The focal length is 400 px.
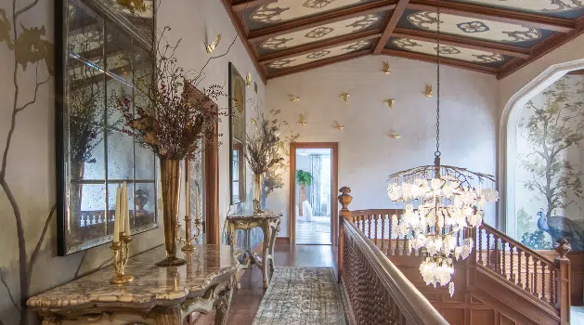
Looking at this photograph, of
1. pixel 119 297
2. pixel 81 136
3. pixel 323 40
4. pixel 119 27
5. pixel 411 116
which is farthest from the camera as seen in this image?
pixel 411 116

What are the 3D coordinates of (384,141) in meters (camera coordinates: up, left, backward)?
(0.50, -2.23, -9.58)

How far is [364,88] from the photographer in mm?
9641

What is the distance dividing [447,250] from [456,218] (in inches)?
16.9

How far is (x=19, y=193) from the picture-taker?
1556mm

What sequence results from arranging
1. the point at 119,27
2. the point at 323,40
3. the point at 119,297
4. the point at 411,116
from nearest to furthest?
the point at 119,297, the point at 119,27, the point at 323,40, the point at 411,116

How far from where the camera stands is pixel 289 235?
377 inches

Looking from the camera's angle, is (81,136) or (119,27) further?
(119,27)

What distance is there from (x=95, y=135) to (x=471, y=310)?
22.4ft

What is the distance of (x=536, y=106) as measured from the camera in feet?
28.6

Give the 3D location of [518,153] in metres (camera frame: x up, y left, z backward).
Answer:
(0.20, -5.07, -8.91)

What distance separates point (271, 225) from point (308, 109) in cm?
499

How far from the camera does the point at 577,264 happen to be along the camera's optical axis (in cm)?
756

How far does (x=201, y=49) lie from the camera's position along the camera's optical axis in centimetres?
424

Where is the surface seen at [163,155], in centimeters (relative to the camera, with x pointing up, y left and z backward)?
(4, 69, -214)

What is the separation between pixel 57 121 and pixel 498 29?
7.36 meters

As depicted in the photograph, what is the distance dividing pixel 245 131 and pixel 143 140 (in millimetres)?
4846

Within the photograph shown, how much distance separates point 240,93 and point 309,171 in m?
10.1

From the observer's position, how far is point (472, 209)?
5266mm

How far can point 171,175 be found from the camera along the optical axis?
217 centimetres

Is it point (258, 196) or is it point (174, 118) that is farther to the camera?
point (258, 196)

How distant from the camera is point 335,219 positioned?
377 inches

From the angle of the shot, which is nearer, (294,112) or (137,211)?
(137,211)
